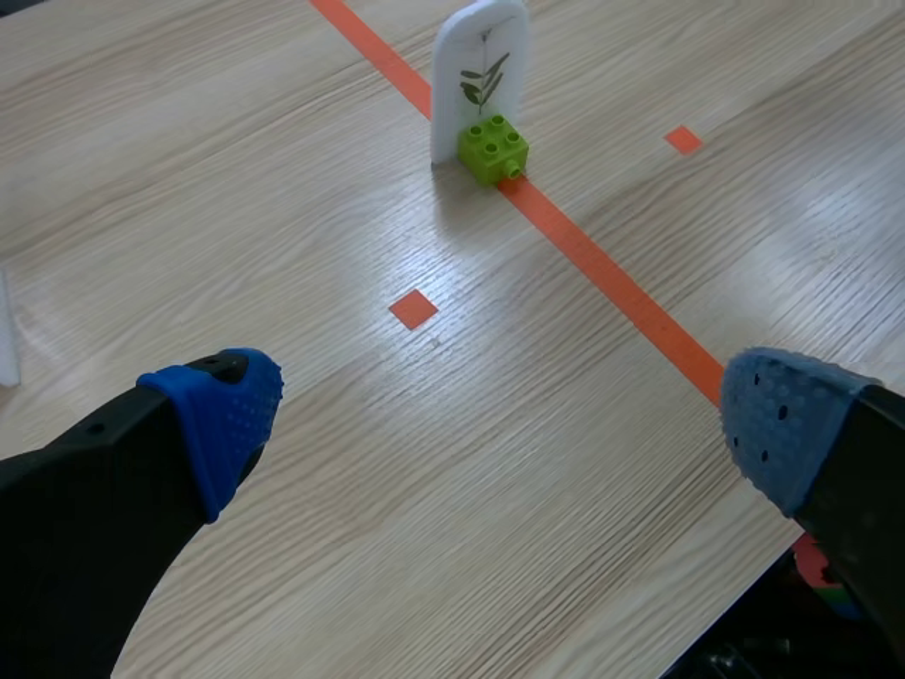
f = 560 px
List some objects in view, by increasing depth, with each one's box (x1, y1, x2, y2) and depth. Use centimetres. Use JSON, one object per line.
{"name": "white plastic object", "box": [0, 272, 20, 388], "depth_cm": 28.4}
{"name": "white plastic object", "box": [431, 0, 529, 163], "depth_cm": 28.5}
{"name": "green toy block", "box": [458, 115, 529, 185], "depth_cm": 32.3}

